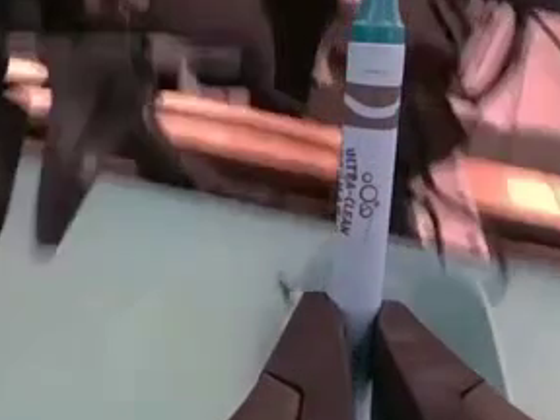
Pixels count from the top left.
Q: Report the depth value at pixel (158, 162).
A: 46 cm
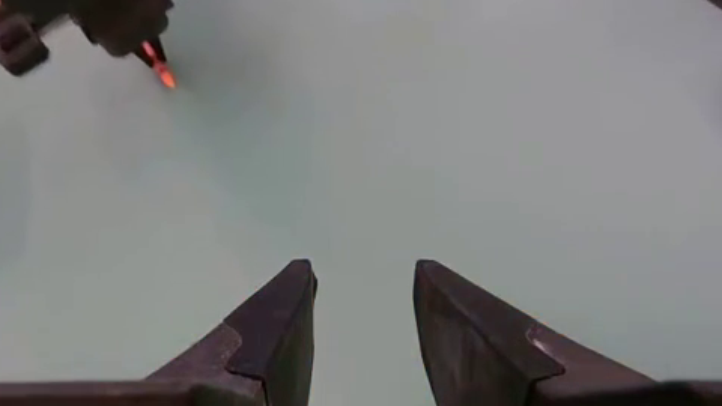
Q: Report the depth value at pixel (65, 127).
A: 43 cm
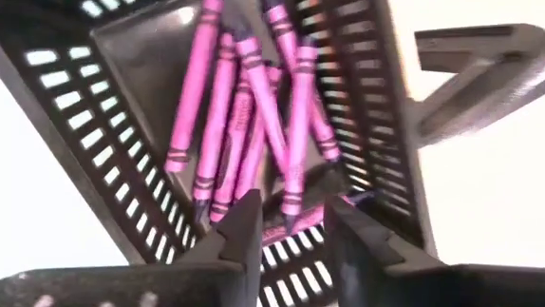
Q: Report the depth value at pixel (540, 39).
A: 15 cm
